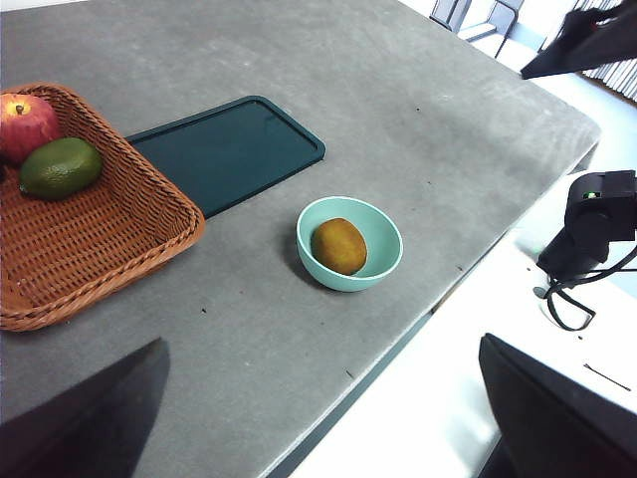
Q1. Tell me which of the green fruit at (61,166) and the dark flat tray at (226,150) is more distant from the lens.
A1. dark flat tray

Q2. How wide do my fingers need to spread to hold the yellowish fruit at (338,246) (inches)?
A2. 2.7

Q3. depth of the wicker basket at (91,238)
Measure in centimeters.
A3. 46.8

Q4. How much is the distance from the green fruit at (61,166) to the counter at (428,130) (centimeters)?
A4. 55.7

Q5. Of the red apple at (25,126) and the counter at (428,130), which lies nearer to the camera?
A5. red apple

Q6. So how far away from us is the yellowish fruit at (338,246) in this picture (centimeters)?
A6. 49.6

